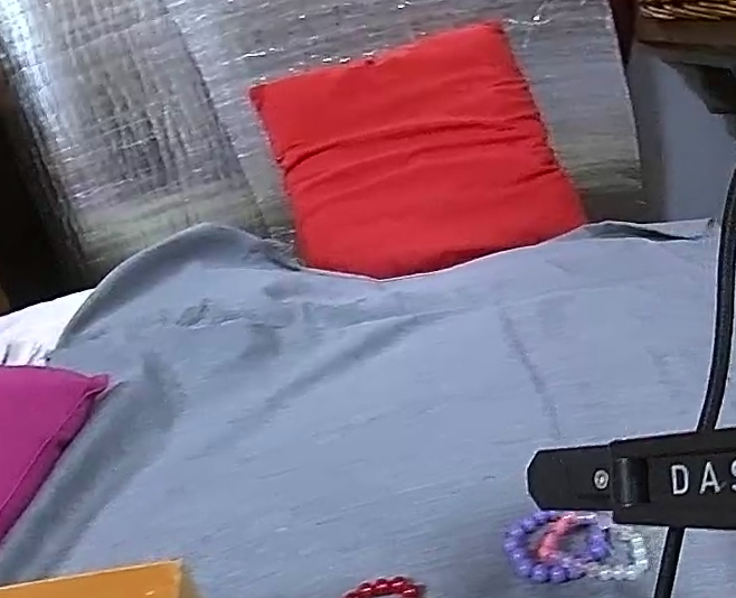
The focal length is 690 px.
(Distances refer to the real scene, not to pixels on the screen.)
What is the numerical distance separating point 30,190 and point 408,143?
0.630m

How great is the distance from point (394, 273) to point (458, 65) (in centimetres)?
36.2

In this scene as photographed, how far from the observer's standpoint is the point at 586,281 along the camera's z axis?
68.0 centimetres

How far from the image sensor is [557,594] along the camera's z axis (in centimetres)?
31.5

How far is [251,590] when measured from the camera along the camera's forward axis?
362mm

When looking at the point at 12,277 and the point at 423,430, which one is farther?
the point at 12,277

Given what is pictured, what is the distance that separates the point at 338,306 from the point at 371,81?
0.450 meters

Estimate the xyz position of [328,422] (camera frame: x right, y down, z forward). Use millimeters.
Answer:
(-30, 94, 518)

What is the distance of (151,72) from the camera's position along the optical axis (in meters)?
1.028

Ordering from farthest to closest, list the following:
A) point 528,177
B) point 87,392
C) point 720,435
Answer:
point 528,177 > point 87,392 > point 720,435

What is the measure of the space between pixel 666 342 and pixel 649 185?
0.726 meters

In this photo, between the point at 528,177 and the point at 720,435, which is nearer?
the point at 720,435

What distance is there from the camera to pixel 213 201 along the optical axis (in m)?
1.118

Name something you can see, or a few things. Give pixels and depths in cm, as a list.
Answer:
- red cushion [412, 153]: 95.4 cm

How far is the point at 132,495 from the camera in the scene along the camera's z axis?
473 millimetres

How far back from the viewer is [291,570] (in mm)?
371

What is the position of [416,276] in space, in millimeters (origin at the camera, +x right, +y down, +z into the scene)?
(62, -30, 868)

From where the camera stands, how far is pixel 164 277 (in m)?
0.744
